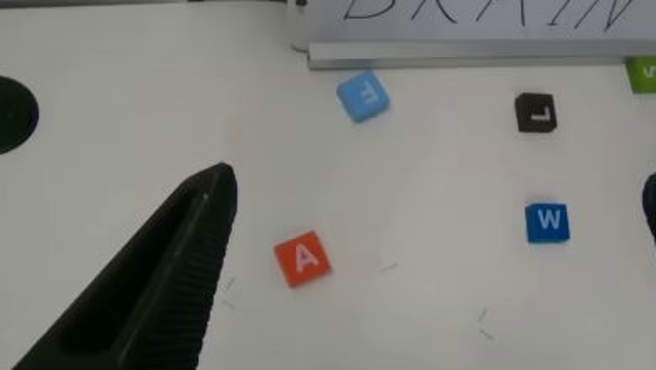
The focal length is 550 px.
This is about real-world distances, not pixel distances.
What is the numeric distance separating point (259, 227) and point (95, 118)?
13.8 cm

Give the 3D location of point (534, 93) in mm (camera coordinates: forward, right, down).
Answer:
(442, 173, -77)

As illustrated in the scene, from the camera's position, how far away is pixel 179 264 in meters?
0.093

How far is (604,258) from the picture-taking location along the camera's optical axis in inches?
16.65

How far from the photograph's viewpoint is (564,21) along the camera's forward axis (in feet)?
1.467

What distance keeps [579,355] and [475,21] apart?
10.93 inches

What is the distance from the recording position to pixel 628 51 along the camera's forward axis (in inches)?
18.49

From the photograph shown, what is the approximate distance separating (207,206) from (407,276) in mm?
308

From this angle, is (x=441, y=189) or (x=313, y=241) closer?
(x=313, y=241)

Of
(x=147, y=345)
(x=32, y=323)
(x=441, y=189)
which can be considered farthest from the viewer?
(x=441, y=189)

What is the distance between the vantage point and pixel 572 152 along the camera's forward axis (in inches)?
17.65

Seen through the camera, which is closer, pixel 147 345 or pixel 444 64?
pixel 147 345

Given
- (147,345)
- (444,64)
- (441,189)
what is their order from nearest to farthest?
1. (147,345)
2. (441,189)
3. (444,64)

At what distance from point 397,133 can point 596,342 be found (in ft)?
0.746

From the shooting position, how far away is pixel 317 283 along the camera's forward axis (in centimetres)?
38.6

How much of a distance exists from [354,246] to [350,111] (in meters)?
0.104

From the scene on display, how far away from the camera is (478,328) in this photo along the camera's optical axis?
1.284ft

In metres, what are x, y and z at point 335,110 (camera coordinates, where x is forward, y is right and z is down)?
(0.429, 0.007, -0.058)

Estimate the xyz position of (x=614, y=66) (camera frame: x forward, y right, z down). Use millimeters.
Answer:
(482, 268, -111)

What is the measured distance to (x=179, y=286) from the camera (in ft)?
0.303

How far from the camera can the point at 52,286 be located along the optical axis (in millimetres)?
364

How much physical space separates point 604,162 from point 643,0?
144mm
